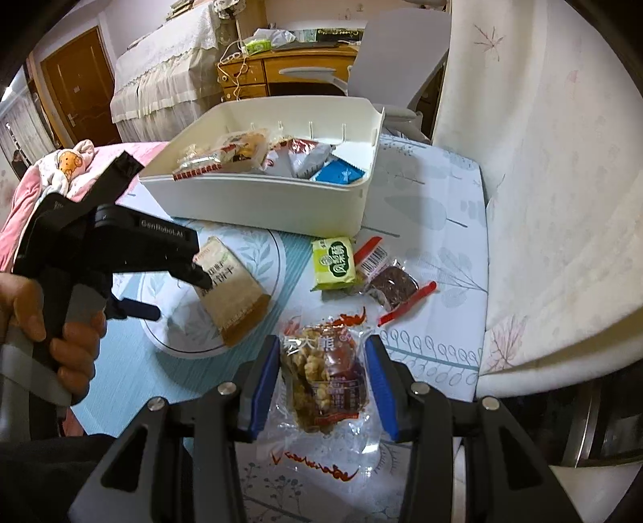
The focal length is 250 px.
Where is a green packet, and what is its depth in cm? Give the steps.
Position in the image: (334, 264)
Edges: (313, 265), (354, 262)
Apparent size = √((354 − 313)² + (265 − 262)²) = 41 px
Actual size ≈ 4.0 cm
Distance = focal length × actual size ÷ apparent size = 250 × 4.0 ÷ 41 = 24.4 cm
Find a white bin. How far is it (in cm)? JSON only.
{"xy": [261, 197], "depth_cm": 23.2}
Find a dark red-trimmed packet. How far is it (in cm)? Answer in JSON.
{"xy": [392, 286], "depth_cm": 22.4}
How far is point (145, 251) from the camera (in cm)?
14.3
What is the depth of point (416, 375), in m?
0.196
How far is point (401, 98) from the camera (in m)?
0.531
